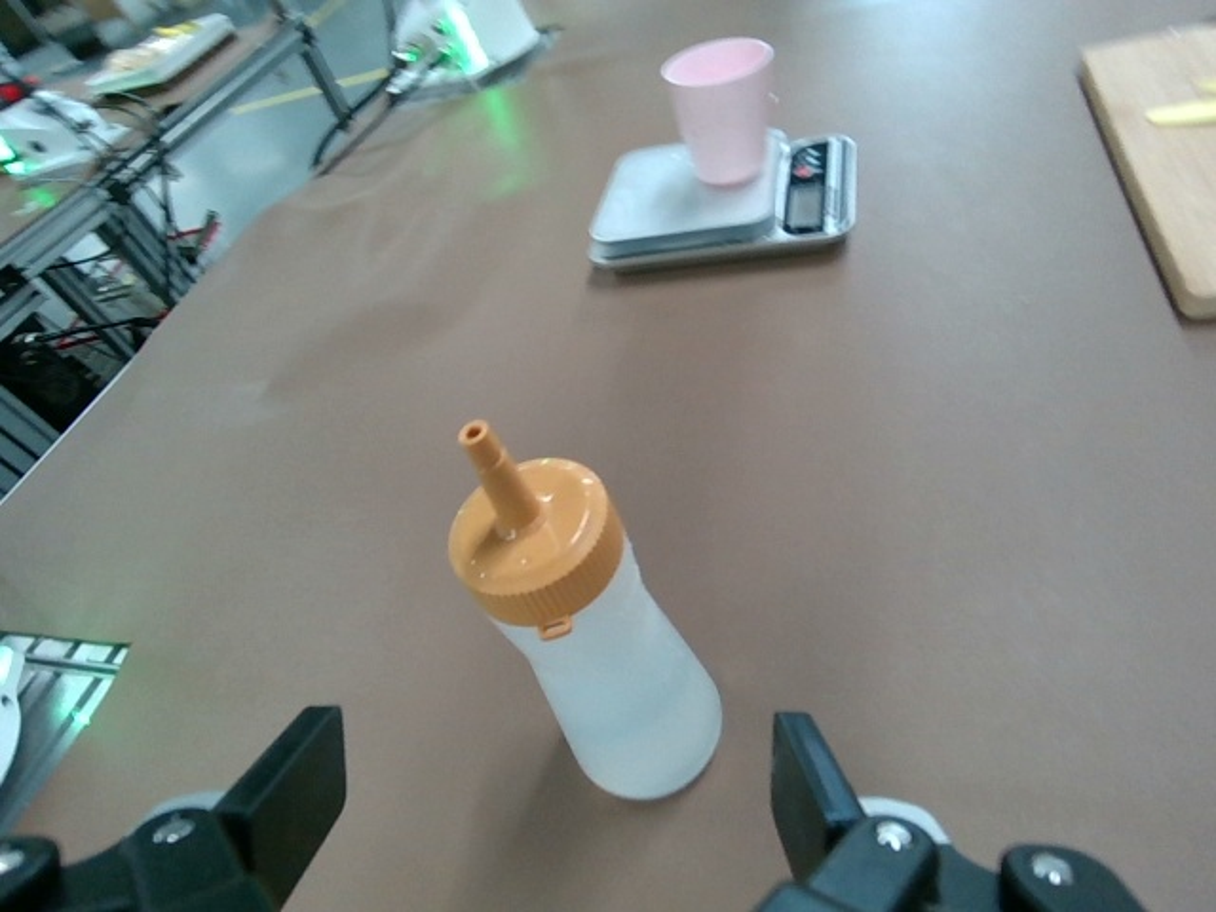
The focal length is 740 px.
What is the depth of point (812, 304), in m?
0.506
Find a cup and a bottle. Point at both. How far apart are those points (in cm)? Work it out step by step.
Cup: pixel (724, 109), depth ≈ 51.5 cm
Bottle: pixel (580, 618), depth ≈ 22.5 cm
Gap across the image ≈ 30.8 cm
Depth gap = 51.5 - 22.5 = 29.0 cm
Straight-line distance = sqrt(gap across the image^2 + depth gap^2) = sqrt(30.8^2 + 29.0^2) = 42.3 cm
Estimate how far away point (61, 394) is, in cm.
133.3
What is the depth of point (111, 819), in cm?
38.6
